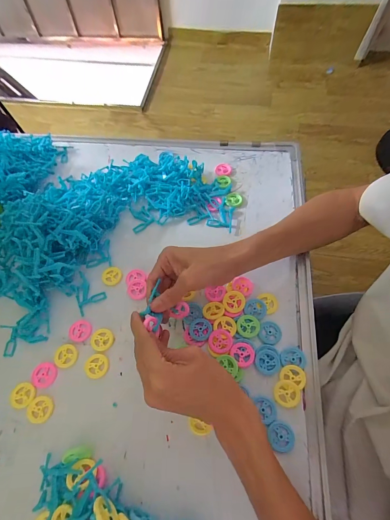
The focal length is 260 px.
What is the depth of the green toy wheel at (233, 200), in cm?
45.0
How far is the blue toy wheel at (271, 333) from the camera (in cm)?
34.2
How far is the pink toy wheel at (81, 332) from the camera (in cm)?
35.6
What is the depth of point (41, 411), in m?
0.312
